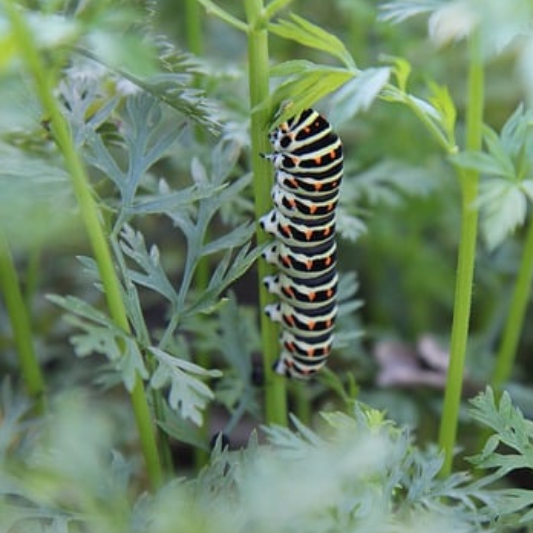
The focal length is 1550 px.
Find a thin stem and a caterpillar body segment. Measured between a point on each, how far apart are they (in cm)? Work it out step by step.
Thin stem: pixel (464, 258), depth ≈ 22.0 cm
Caterpillar body segment: pixel (302, 241), depth ≈ 23.9 cm
Offset across the image ≈ 2.4 cm
Depth offset = 23.9 - 22.0 = 1.9 cm
Total distance = √(offset across the image² + depth offset²) = √(2.4² + 1.9²) = 3.1 cm
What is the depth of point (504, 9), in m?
0.18
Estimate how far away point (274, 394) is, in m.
0.25
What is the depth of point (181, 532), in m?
0.19
